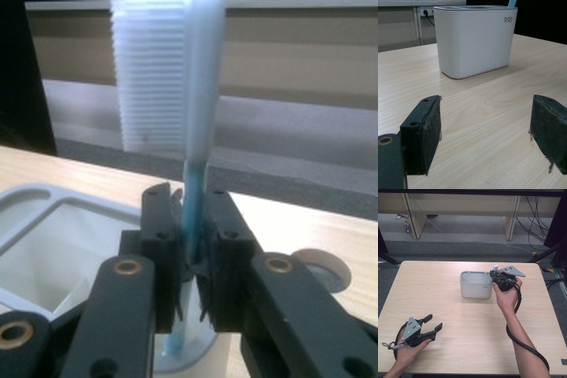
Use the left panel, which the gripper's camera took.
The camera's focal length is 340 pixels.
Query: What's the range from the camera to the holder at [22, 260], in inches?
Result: That's 7.2 in.
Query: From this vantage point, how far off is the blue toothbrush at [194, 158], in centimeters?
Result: Maybe 7.8 cm.
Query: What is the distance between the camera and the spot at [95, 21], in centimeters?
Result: About 154.1 cm from the camera.
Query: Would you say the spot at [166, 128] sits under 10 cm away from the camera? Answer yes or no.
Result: yes
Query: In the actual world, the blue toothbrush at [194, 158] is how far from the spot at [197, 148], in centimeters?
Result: Around 0.3 cm, point to point.
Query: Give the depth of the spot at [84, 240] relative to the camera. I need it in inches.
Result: 8.3 in or so.
